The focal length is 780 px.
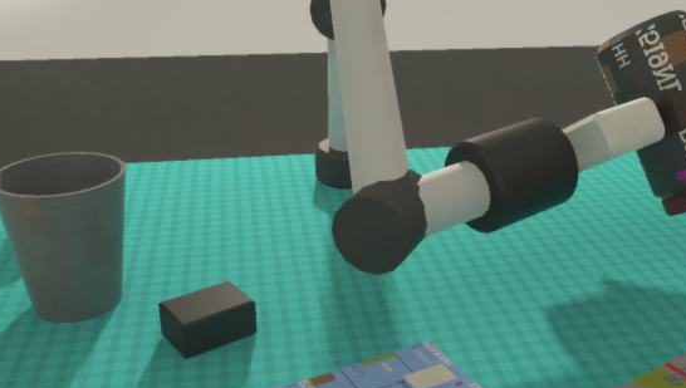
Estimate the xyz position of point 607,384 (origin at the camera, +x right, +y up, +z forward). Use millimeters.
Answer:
(160, -115, 461)

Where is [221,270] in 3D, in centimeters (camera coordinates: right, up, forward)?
(-9.2, -5.9, 60.3)

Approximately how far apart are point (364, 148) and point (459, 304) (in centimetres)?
13.5

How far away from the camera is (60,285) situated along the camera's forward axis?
0.521 meters

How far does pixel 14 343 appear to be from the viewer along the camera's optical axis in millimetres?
514

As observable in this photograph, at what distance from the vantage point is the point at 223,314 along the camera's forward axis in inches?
19.58

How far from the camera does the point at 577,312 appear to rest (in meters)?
0.539

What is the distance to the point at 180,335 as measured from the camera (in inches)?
19.25

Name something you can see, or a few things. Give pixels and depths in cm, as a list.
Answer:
- cup (65, 231): 50.2 cm
- block (207, 319): 49.2 cm

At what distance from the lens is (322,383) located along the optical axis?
0.332 meters

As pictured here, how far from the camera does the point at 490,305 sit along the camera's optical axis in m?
0.548

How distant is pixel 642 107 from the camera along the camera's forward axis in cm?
52.5
